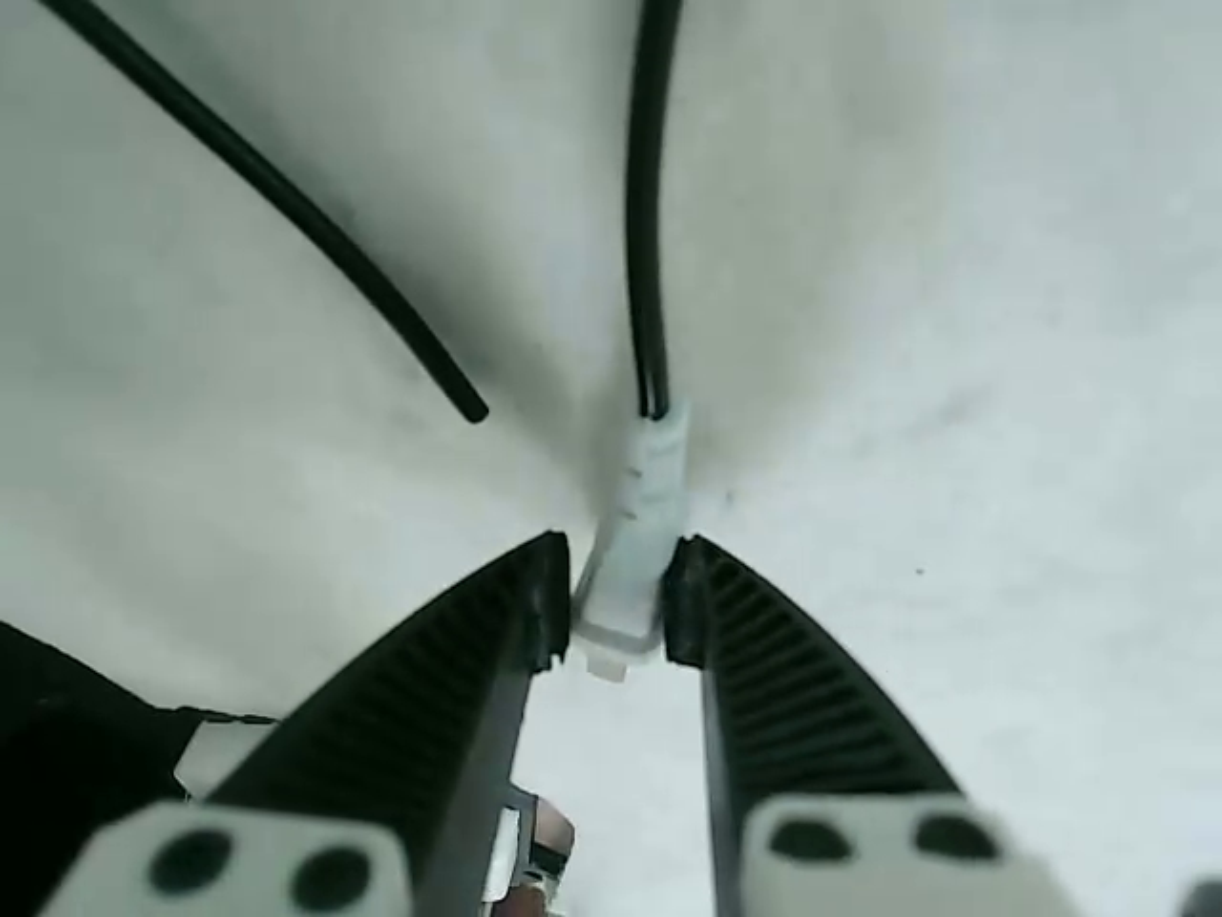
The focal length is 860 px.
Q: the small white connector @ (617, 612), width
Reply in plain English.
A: 1.1 centimeters
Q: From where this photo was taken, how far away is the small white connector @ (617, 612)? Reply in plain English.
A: Maybe 12.5 centimeters.
